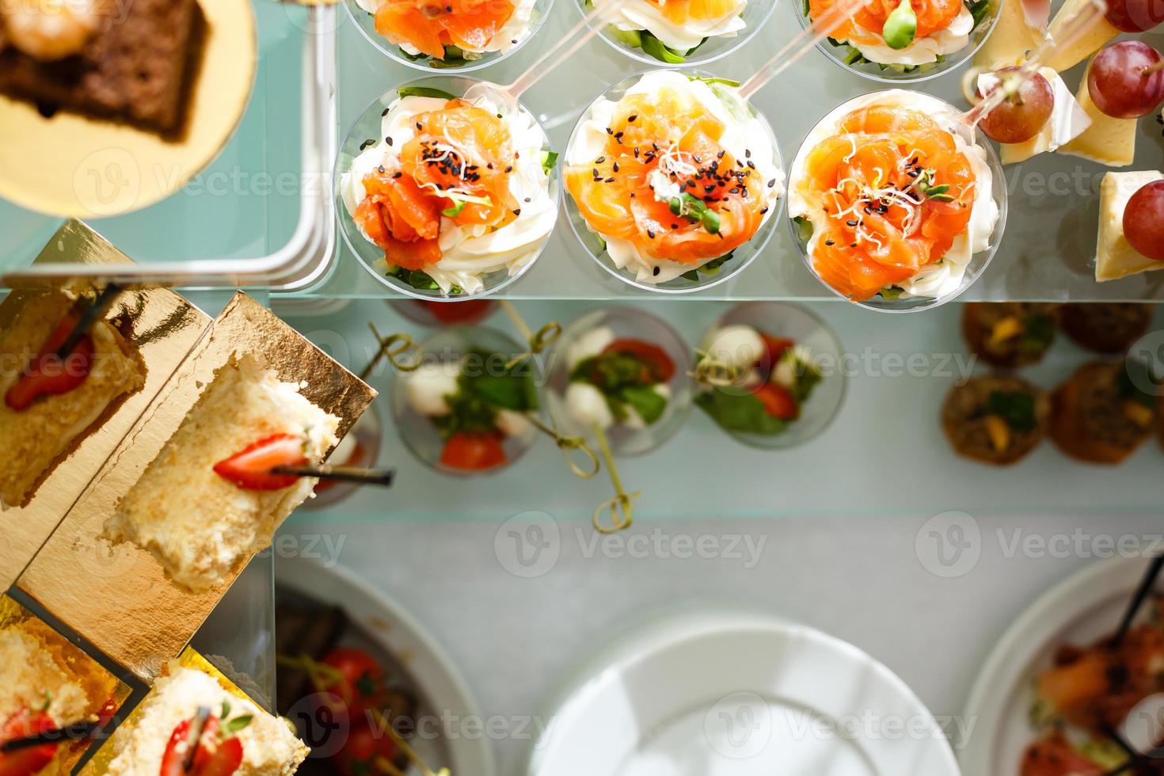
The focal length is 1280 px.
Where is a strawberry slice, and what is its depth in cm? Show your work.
Position in the image: (263, 462)
Endpoints: (220, 476), (302, 451)
Span in pixels = √((302 − 220)² + (476 − 451)²) = 86 px
Real span ≈ 2.8 cm
Distance from the camera = focal length × real span ÷ span in pixels = 1280 × 2.8 ÷ 86 = 41.7 cm
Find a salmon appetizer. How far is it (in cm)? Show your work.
Position in the image: (673, 176)
Endpoints: (571, 195), (777, 157)
Span in pixels = √((777 − 571)² + (195 − 157)²) = 209 px
Real span ≈ 7.2 cm
Distance from the camera = focal length × real span ÷ span in pixels = 1280 × 7.2 ÷ 209 = 44.1 cm
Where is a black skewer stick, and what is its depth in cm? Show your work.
Position in the image: (341, 473)
Endpoints: (271, 469), (395, 477)
Span in pixels = √((395 − 271)² + (477 − 469)²) = 124 px
Real span ≈ 3.9 cm
Distance from the camera = focal length × real span ÷ span in pixels = 1280 × 3.9 ÷ 124 = 40.3 cm
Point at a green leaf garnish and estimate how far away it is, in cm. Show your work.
Position in the image: (739, 413)
Endpoints: (695, 397), (785, 428)
Span in pixels = √((785 − 695)² + (428 − 397)²) = 95 px
Real span ≈ 4.2 cm
Distance from the camera = focal length × real span ÷ span in pixels = 1280 × 4.2 ÷ 95 = 56.6 cm
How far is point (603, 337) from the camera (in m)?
0.549
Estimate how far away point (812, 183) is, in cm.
44.5
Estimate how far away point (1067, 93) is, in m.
0.464
